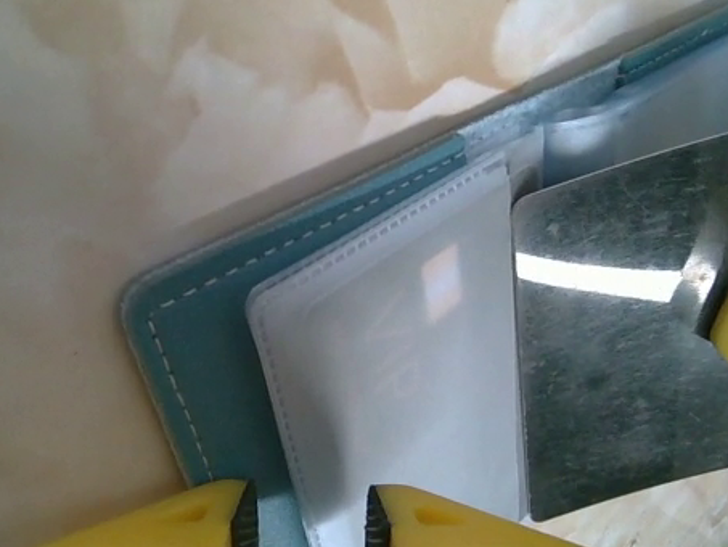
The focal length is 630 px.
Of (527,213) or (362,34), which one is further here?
(527,213)

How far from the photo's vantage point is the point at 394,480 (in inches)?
4.44

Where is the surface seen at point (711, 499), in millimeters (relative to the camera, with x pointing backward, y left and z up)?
(-283, -149, -98)

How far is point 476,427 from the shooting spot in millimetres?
124

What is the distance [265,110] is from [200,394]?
0.038 meters

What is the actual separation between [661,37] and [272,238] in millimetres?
97

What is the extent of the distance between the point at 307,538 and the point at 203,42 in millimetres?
78

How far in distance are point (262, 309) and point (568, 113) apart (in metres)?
0.067

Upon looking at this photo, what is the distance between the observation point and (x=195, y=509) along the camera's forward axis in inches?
3.08

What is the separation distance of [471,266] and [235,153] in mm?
47

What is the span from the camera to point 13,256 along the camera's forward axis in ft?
0.211

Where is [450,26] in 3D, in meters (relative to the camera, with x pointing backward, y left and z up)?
(-0.096, -0.013, 0.037)

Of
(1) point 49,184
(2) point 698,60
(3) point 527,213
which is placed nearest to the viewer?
(1) point 49,184

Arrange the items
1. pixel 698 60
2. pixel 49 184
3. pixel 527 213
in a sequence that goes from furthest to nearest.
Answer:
pixel 698 60 → pixel 527 213 → pixel 49 184

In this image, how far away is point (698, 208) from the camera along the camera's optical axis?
0.386ft

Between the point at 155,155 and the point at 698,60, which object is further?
the point at 698,60

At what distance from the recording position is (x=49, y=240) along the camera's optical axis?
6.6 cm

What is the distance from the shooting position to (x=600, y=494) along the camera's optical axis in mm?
149

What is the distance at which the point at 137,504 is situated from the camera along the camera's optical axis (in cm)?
8.5

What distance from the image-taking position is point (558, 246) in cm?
11.4

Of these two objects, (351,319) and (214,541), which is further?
(351,319)

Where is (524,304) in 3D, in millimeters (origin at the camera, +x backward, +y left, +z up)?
(-119, -29, -6)
